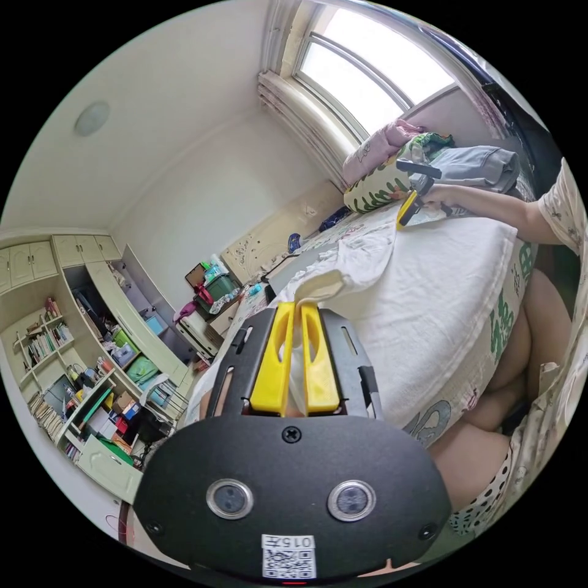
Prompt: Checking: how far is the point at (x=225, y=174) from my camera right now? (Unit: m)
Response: Around 3.18 m.

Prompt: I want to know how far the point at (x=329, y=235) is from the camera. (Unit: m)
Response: Around 2.37 m.

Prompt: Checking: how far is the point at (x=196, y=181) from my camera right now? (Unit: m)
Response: Around 3.07 m.

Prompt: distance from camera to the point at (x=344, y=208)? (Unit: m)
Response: Around 3.40 m.

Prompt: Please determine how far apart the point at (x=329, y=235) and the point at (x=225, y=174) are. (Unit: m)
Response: Around 3.03 m.

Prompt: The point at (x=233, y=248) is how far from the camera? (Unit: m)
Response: Around 3.61 m.

